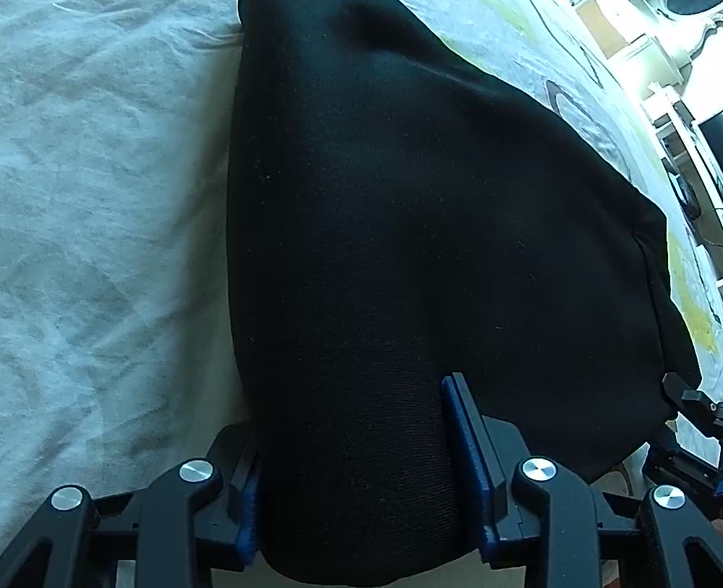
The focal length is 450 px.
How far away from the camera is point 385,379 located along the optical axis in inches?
3.80

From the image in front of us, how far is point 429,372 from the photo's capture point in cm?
10.6

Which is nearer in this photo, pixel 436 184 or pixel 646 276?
pixel 436 184

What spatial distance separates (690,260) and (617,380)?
666 millimetres

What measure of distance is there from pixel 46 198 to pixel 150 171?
3.5 cm

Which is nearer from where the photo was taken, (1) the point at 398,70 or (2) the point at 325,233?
(2) the point at 325,233

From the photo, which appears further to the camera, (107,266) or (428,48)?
(428,48)

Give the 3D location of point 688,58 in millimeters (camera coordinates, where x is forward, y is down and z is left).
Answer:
(1795, -1360, -1920)

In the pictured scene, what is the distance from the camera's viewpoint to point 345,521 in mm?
80

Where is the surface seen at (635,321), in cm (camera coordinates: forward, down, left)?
(20.5, 1.6, -14.6)

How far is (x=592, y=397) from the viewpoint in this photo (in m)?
0.160

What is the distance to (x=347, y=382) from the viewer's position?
0.092 m

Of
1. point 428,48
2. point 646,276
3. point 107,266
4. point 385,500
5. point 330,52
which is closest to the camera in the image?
point 385,500

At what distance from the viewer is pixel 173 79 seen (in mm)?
140

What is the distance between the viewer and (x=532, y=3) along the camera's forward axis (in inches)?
26.71

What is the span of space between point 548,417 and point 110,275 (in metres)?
0.145

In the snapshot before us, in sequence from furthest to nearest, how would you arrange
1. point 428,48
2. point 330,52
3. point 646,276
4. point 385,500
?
1. point 646,276
2. point 428,48
3. point 330,52
4. point 385,500

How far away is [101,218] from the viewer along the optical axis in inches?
4.33

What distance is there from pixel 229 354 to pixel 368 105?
8.9cm

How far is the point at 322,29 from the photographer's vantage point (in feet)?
0.453

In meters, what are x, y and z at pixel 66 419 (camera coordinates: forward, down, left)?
(0.087, 0.031, 0.071)

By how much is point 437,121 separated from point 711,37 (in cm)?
292.0

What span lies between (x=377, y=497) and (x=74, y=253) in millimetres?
98
